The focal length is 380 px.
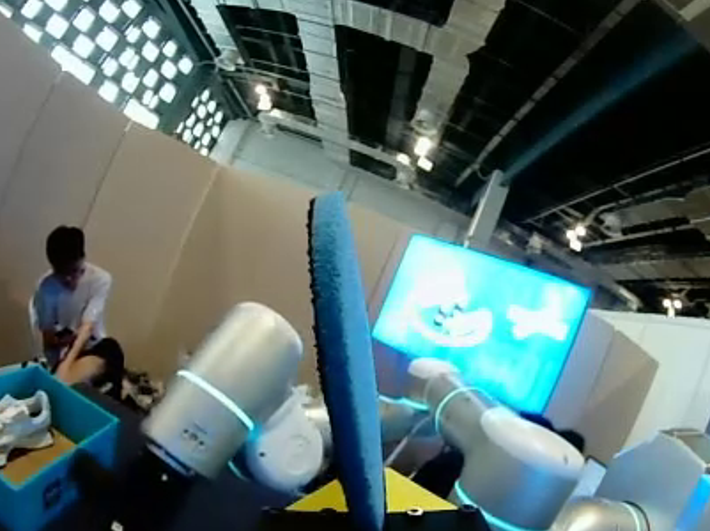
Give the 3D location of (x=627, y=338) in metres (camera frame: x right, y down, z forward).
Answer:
(1.912, 0.440, 2.087)

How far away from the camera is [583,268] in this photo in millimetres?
7061

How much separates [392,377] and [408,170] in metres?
5.960

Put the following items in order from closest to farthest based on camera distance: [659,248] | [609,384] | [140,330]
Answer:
[609,384], [140,330], [659,248]

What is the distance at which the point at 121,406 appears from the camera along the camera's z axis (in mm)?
949

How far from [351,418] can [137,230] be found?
107.36 inches

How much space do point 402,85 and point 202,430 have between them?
18.951 ft

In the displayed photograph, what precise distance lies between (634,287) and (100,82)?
34.170 ft

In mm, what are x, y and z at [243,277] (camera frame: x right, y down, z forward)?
(-771, 64, 2518)

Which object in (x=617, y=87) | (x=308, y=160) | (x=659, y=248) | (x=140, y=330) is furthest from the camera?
(x=308, y=160)

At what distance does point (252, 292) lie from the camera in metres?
2.490

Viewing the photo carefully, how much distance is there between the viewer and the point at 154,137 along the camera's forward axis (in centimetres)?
226.6

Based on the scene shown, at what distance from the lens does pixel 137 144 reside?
2178mm

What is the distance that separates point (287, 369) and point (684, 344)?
3.272 metres

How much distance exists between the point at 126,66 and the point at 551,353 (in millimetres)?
5991

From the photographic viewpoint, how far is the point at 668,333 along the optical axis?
2.331m

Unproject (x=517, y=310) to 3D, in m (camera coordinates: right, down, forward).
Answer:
(0.766, 0.196, 1.640)

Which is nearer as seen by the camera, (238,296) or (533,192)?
(238,296)

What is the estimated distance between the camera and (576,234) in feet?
20.760

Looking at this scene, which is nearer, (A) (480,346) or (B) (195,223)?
(A) (480,346)

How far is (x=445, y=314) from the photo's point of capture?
1881 millimetres

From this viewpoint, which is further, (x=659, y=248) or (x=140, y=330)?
(x=659, y=248)

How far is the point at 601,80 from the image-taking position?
315.2 cm
